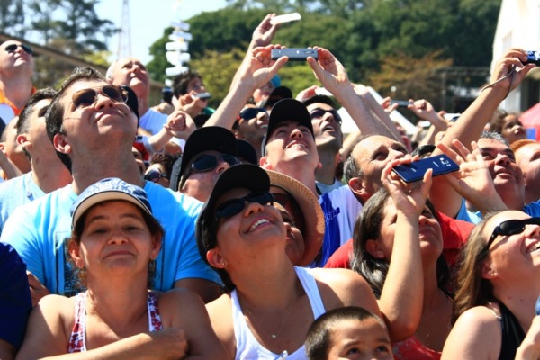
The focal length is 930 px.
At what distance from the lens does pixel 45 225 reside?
13.1ft

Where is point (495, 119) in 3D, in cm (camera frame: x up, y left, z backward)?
(59, -219, -902)

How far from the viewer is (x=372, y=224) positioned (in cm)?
420

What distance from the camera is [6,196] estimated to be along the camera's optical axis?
4.85m

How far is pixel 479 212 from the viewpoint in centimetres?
529

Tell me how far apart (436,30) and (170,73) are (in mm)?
59843

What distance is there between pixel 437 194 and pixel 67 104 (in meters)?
2.07

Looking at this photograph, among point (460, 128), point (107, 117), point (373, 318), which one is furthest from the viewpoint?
point (460, 128)

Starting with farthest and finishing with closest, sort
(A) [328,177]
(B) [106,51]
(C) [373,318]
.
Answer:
(B) [106,51]
(A) [328,177]
(C) [373,318]

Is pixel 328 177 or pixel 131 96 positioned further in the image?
pixel 328 177

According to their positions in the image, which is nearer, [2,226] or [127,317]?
[127,317]

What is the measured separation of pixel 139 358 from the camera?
3.33 meters

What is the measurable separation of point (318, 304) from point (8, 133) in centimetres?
323

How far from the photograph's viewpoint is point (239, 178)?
380 cm

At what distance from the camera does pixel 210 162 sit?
472 cm

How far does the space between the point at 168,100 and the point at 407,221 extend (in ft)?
20.1

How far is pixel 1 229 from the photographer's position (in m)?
4.72

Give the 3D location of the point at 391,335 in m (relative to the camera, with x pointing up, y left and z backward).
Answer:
(-0.62, -0.48, -3.71)

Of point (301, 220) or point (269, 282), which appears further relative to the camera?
point (301, 220)

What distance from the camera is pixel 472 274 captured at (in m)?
3.86

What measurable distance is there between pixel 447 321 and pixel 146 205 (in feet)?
4.81

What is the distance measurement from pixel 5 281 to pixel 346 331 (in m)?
1.32

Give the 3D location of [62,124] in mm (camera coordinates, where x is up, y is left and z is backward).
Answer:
(263, 985, -4402)
